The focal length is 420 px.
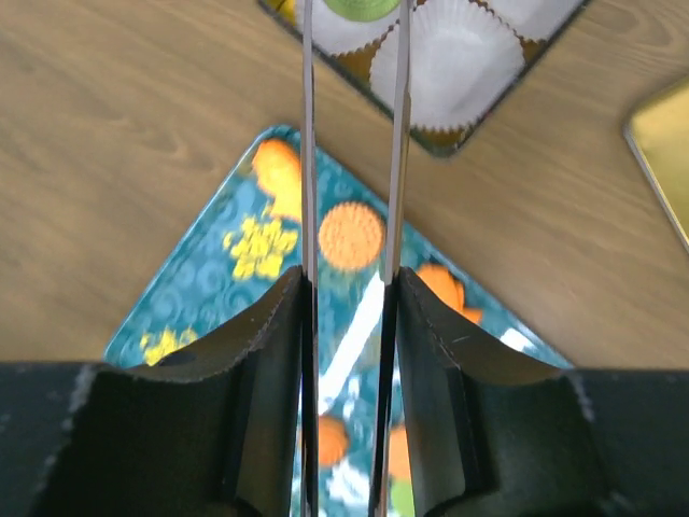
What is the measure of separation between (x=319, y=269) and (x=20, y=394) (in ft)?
0.968

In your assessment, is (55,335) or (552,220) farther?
(55,335)

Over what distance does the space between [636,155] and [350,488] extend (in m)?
0.320

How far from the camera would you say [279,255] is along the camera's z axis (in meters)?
0.334

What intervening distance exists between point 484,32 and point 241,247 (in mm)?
234

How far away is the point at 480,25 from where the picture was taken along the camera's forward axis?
0.899 ft

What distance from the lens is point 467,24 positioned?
275mm

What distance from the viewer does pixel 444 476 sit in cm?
7.7

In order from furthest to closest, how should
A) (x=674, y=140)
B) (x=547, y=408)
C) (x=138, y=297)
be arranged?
(x=138, y=297), (x=674, y=140), (x=547, y=408)

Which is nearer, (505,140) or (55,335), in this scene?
(505,140)

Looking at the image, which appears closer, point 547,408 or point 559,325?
point 547,408

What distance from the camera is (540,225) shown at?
0.298 metres

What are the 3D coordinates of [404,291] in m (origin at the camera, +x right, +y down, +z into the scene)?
(0.016, 0.009, 0.125)

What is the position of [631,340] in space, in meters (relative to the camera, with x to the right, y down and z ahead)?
(0.196, 0.055, 0.289)

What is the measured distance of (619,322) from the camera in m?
0.290

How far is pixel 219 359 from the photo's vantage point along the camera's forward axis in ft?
0.259

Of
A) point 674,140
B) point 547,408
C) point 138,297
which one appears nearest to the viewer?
point 547,408

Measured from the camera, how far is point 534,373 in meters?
0.070

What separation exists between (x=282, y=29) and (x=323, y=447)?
327 mm

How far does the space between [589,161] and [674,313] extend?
0.119 meters

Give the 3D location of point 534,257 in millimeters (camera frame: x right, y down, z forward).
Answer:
(132, -2, 300)

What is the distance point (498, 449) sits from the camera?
0.170ft

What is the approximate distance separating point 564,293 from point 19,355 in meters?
0.481
